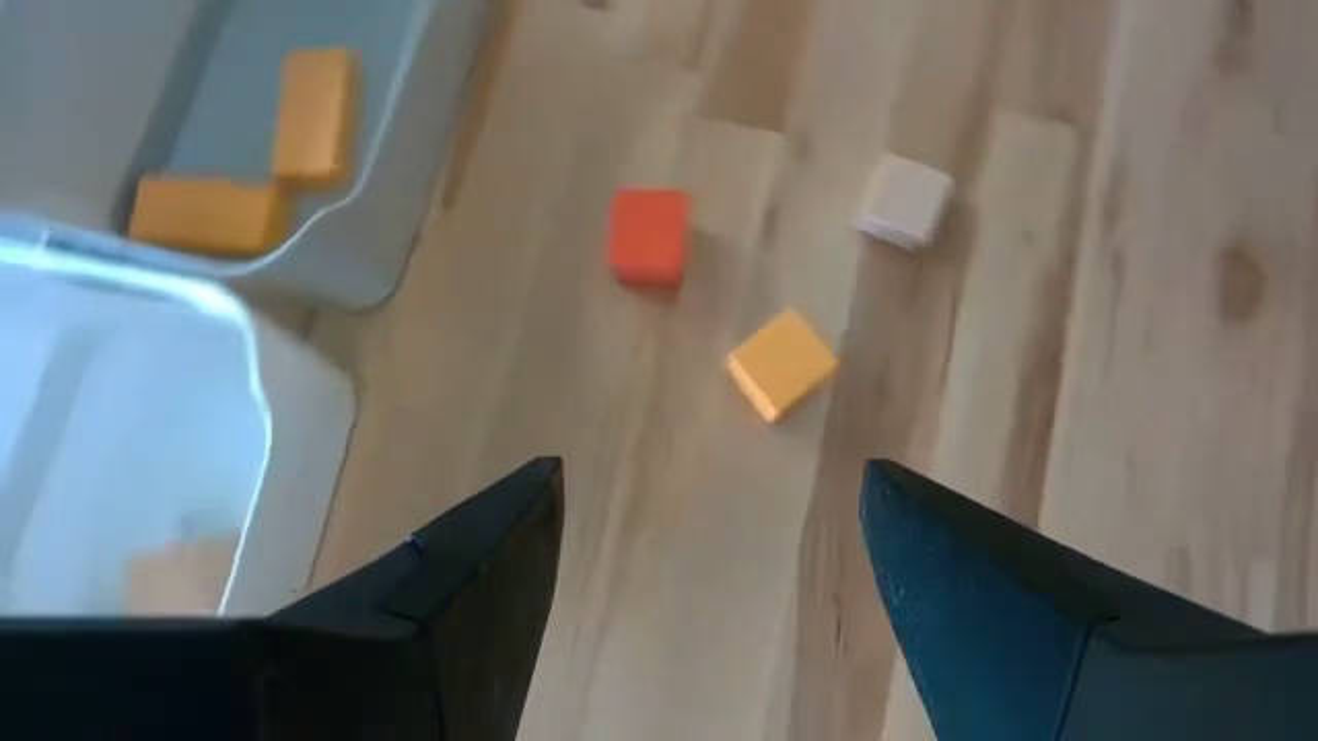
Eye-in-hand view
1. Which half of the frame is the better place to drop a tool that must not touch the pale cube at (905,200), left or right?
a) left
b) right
a
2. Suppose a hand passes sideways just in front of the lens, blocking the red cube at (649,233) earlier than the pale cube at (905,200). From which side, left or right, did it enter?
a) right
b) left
b
